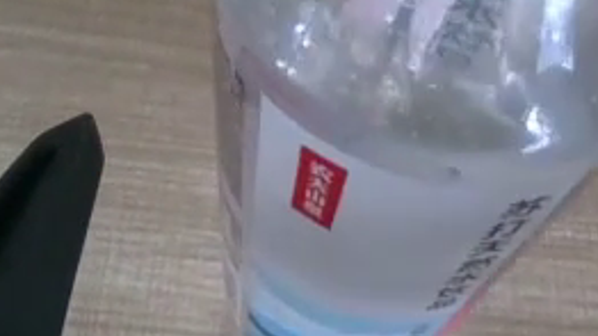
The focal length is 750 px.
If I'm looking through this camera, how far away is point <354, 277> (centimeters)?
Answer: Approximately 10.1 cm.
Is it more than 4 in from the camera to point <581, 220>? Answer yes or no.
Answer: Yes.
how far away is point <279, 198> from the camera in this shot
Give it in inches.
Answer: Approximately 3.7 in.
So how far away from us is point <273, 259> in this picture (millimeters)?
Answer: Approximately 111 mm.
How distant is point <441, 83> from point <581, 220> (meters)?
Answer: Approximately 0.189 m.
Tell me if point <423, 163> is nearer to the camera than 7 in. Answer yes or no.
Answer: Yes.
